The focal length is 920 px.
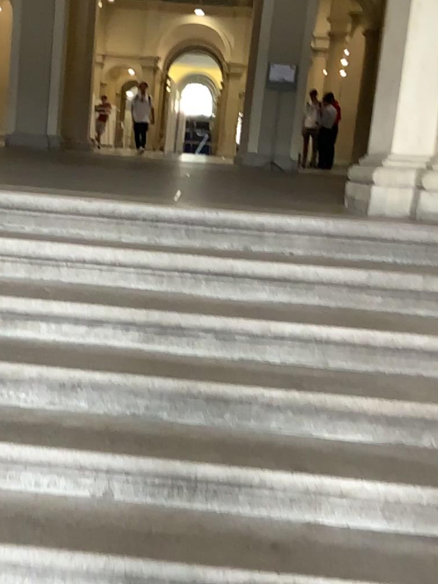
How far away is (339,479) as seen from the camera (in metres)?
2.61

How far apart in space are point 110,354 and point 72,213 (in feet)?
2.48

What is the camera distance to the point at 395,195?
4.10 meters

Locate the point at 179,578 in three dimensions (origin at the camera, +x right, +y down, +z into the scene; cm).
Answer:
(-9, 69, 223)

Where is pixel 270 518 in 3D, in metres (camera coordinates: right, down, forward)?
(0.13, 0.60, 2.44)

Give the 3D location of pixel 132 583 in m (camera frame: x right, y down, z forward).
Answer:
(-0.21, 0.70, 2.22)

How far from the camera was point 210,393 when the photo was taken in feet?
9.31

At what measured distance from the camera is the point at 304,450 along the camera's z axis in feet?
8.87

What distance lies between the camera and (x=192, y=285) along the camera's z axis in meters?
3.24

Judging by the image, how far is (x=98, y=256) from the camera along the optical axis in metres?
3.32

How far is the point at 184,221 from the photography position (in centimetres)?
353

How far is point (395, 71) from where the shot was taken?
13.9ft

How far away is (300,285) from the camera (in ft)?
10.8
